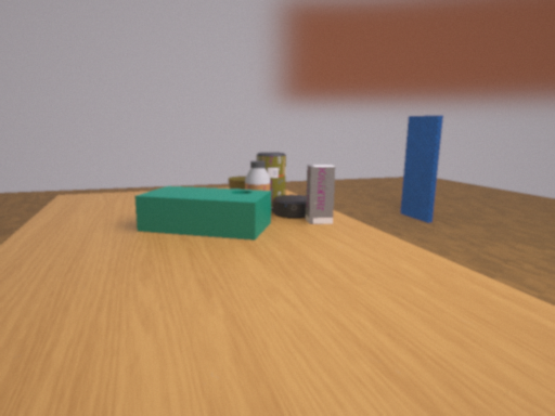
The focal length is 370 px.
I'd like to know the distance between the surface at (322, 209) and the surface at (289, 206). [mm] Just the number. 69
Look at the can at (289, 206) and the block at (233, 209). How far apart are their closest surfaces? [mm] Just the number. 45
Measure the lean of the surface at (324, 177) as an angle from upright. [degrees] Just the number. 0
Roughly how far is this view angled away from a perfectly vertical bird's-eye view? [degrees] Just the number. 78
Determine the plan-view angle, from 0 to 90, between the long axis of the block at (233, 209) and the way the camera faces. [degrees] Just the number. 78
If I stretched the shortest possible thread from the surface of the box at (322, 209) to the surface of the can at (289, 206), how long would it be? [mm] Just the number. 10
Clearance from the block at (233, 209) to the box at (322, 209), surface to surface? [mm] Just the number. 71
